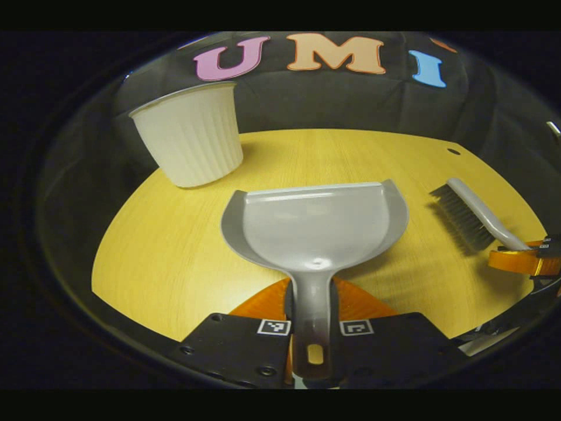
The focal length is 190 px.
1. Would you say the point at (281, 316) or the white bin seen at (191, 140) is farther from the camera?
The white bin seen at (191, 140).
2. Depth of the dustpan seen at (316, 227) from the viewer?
Roughly 182 mm.
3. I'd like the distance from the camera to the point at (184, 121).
Roughly 226 mm.
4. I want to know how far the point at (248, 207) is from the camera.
Roughly 212 mm.
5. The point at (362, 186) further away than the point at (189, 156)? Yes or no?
No.
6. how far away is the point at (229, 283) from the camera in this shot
Roughly 183 mm.
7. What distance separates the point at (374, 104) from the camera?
Roughly 460 mm.
